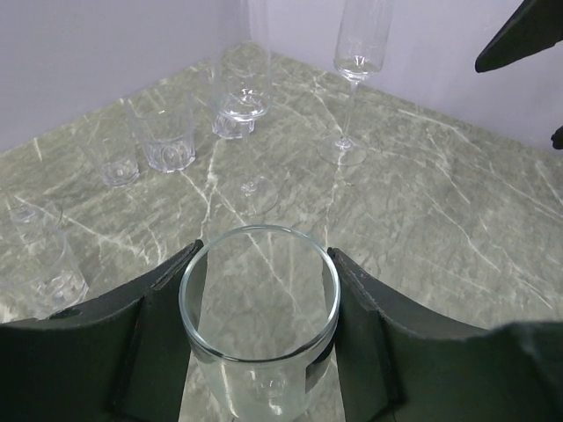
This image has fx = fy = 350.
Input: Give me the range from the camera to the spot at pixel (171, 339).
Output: 0.104 metres
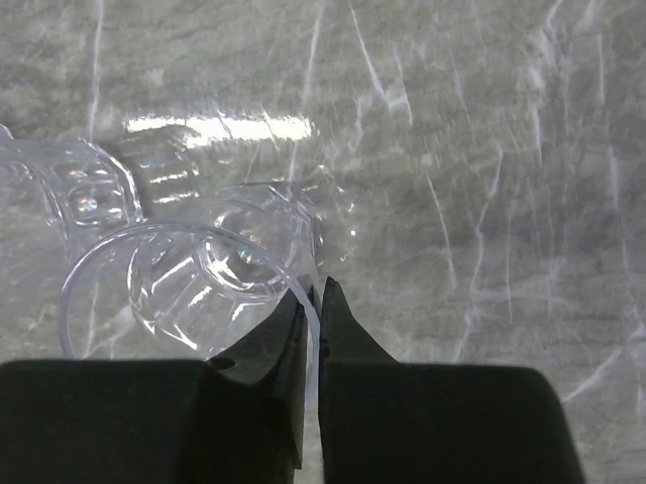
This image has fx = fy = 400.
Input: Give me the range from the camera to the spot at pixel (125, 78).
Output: 0.202 metres
